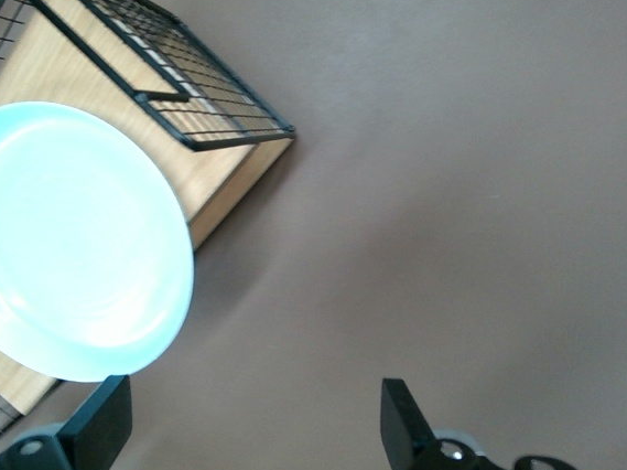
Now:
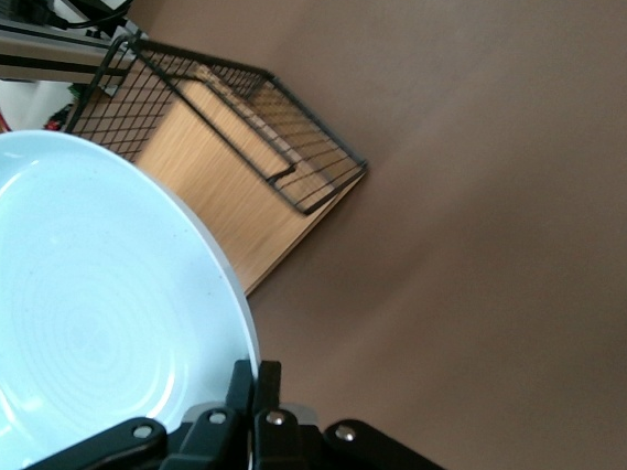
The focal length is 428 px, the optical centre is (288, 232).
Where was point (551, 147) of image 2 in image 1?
[495, 109]
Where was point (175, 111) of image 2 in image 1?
[33, 31]
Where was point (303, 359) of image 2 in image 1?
[223, 364]
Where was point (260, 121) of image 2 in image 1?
[144, 44]
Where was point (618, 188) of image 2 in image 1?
[565, 155]
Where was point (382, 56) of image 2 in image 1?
[309, 1]
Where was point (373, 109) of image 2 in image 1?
[298, 65]
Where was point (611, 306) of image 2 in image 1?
[557, 287]
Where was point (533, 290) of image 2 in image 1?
[478, 273]
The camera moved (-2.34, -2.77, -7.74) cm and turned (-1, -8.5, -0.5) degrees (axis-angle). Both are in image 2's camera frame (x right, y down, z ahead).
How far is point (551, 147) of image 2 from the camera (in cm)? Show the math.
In image 1: (495, 109)
Lens distortion: small
Corrected for the turn = (495, 109) rotated by (1, 8.5, 0.5) degrees = (583, 92)
Shift in y = 92 - 147 = -55 px
Pixels from centre = 92 - 232 = -140 px
Depth = (focal length * move down - pixels from centre * move ahead) / shift = (428 * (-2.77) - (-140) * (-7.74)) / (-55) = (-1185.56 - 1083.6) / (-55) = -2269.16 / (-55) = 41.3 cm
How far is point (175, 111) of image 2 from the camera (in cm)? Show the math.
In image 1: (33, 31)
Lens distortion: small
Corrected for the turn = (33, 31) rotated by (1, 8.5, 0.5) degrees = (113, 35)
Shift in y = 35 - 111 = -76 px
Pixels from centre = 35 - 232 = -197 px
Depth = (focal length * move down - pixels from centre * move ahead) / shift = (428 * (-2.77) - (-197) * (-7.74)) / (-76) = (-1185.56 - 1524.78) / (-76) = -2710.34 / (-76) = 35.7 cm
